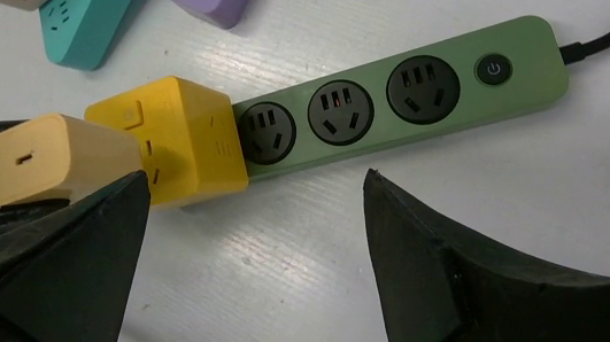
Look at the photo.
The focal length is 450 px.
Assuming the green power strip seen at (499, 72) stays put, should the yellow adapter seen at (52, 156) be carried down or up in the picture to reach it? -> up
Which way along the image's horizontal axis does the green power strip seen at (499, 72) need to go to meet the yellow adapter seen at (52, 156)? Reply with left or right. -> left
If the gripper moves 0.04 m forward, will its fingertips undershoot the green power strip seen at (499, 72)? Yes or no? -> yes
